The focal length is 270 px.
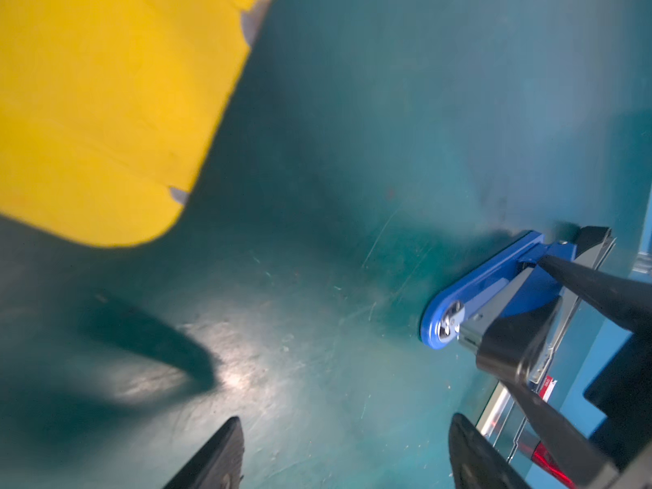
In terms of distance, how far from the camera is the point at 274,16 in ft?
0.290

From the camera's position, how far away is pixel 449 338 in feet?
0.581

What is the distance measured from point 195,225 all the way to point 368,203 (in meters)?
0.070

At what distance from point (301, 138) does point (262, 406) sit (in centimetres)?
10.4

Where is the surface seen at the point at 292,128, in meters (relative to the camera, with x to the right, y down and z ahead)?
(-0.011, -0.036, 0.098)

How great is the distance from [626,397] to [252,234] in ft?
0.695

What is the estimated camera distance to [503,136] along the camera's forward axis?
0.560ft

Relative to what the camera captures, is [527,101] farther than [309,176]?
Yes

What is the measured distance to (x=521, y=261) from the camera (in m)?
0.206

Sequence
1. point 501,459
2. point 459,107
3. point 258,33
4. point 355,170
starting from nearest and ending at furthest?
point 501,459 → point 258,33 → point 355,170 → point 459,107

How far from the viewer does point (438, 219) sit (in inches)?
6.06

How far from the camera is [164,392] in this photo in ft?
0.306

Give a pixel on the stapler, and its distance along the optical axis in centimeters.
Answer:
(467, 291), 17.7 centimeters

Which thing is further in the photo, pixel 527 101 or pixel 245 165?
pixel 527 101

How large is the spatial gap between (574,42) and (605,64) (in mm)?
75

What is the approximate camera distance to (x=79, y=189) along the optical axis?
0.066 meters

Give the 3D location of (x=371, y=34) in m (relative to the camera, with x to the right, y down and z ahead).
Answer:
(0.017, -0.072, 0.107)

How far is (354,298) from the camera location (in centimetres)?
13.2
